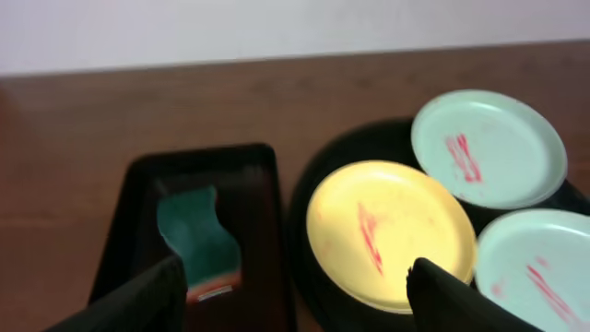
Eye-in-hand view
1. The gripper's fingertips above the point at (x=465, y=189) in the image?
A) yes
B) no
B)
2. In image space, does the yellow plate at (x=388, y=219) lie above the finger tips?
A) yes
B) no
A)
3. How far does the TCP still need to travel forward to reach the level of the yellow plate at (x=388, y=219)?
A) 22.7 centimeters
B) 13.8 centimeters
A)
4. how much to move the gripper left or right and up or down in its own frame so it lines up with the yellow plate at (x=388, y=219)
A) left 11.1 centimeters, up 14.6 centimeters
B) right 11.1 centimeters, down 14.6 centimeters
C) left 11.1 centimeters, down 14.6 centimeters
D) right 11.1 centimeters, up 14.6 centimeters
B)
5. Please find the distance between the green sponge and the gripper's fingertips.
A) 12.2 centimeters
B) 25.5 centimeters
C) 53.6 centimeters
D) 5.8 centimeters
B)
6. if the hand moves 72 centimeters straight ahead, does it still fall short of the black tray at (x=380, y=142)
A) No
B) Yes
A)
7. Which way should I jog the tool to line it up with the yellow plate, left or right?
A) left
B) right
B)
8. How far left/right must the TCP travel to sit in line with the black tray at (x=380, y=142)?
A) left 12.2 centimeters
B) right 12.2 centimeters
B)
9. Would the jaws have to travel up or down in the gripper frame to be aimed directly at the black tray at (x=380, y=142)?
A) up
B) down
B)
